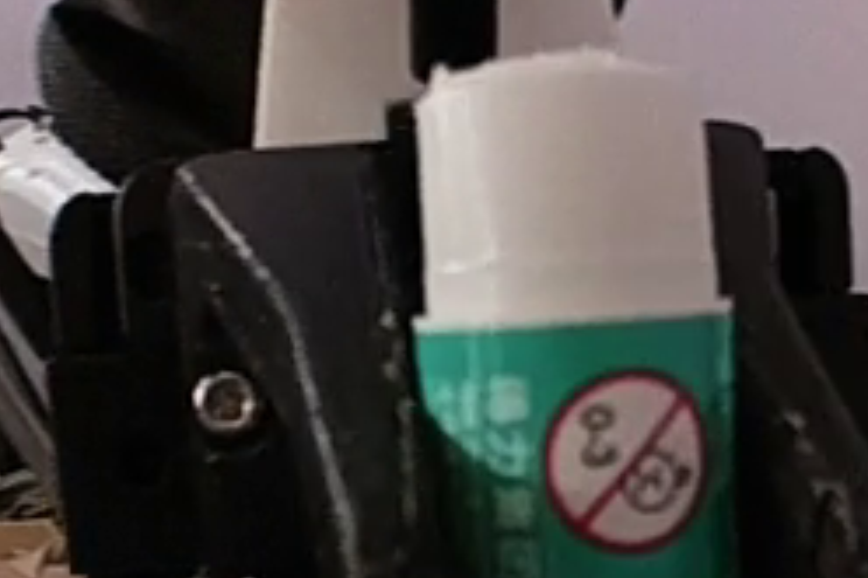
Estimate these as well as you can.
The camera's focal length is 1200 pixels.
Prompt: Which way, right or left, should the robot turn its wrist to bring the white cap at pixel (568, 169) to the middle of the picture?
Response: right

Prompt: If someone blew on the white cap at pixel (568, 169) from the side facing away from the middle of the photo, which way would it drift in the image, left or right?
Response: left

